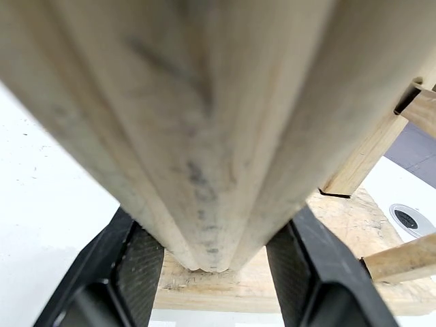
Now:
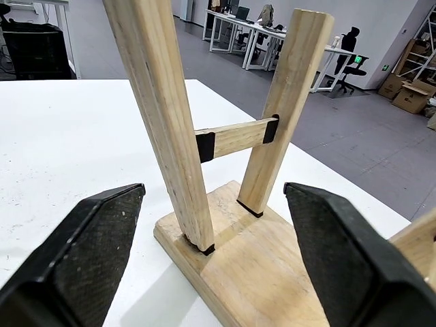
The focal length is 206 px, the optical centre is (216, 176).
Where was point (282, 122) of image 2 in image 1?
moved
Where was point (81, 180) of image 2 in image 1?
hidden
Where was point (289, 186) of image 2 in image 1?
on the gripper
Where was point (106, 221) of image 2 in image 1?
on the gripper
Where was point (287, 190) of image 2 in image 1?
on the gripper
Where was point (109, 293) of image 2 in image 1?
on the gripper
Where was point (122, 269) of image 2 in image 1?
on the gripper
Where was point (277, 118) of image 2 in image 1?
moved
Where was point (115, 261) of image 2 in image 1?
on the gripper
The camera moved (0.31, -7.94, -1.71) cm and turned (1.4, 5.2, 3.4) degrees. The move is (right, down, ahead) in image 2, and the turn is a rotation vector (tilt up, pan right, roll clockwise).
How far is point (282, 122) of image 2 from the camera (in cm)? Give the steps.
In image 1: it moved, so can't triangulate
Estimated depth ≈ 19.8 cm
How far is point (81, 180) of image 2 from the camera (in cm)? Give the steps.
In image 1: hidden, so can't triangulate
Estimated depth ≈ 28.8 cm
